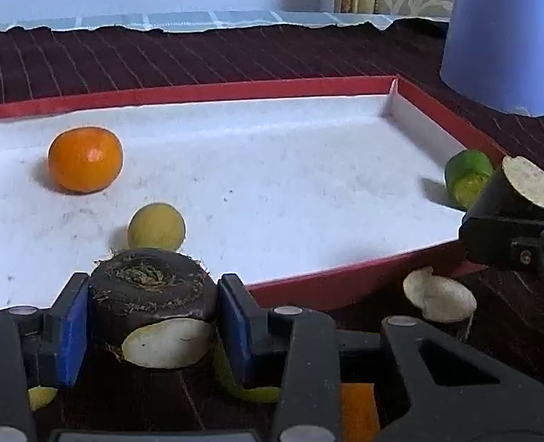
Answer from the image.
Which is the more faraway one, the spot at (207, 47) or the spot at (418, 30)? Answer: The spot at (418, 30).
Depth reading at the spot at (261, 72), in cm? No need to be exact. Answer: Approximately 49 cm.
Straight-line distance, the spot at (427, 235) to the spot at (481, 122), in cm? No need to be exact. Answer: Approximately 20 cm.
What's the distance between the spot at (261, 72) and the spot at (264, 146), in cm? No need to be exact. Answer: Approximately 16 cm.
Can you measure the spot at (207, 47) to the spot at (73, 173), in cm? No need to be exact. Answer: Approximately 31 cm.
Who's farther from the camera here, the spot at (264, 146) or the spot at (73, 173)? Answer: The spot at (264, 146).
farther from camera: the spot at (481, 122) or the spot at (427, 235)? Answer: The spot at (481, 122).
